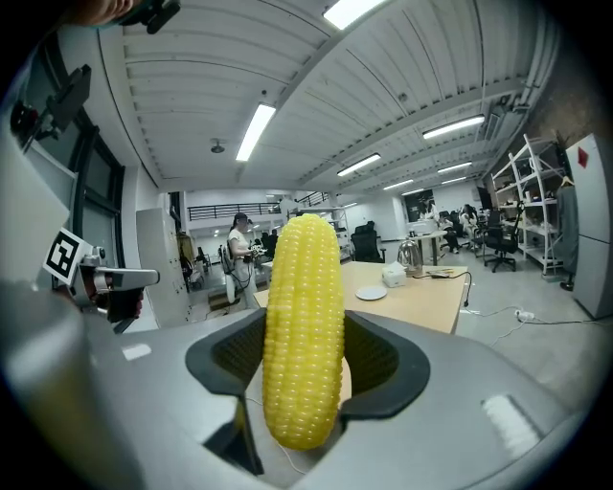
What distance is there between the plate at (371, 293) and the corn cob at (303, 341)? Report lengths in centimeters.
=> 70.3 cm
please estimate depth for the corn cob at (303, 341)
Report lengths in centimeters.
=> Its depth is about 6.4 cm.
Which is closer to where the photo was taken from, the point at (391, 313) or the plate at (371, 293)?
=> Closer: the point at (391, 313)
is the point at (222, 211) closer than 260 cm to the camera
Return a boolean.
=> False
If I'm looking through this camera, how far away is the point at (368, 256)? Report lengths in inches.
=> 103.9 in.
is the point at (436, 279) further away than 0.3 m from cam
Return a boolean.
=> True
